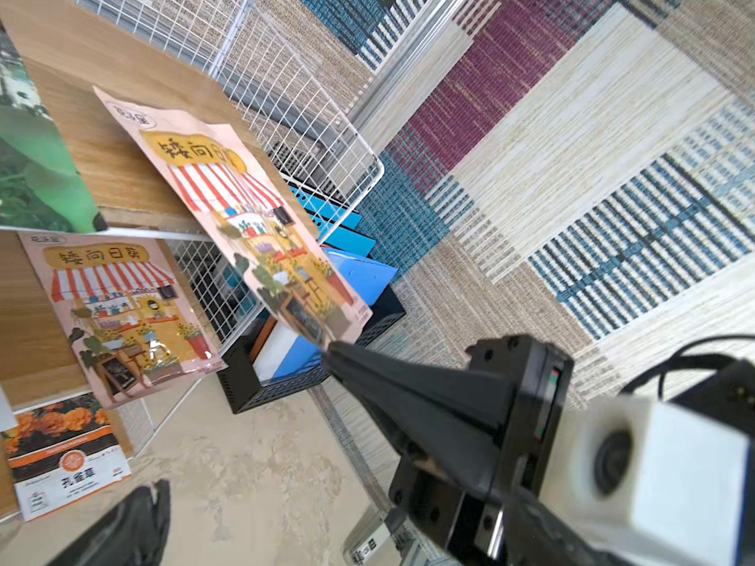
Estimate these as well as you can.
left/right shift for the matching pink bag near 118,315 (m) ... 0.186 to the left
Wrist camera up/down from the gripper axis toward the seed bag near 250,207 ... up
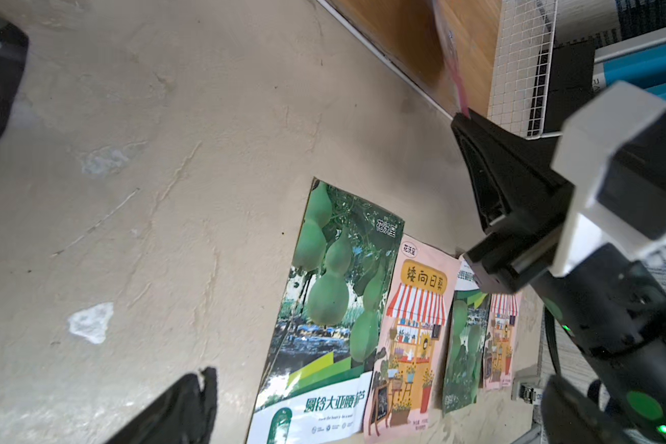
left/right shift for the gourd packet near 326,320 (m) ... 0.038 to the left
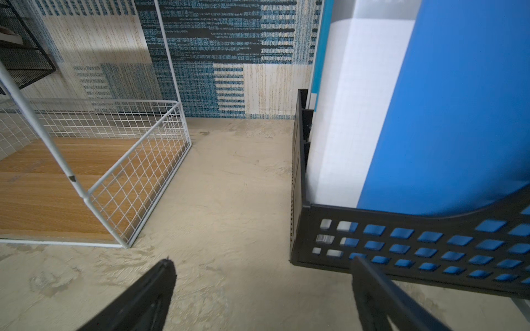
left/right shift for the barcode sticker near 325,238 (m) ... 0.057 to the right
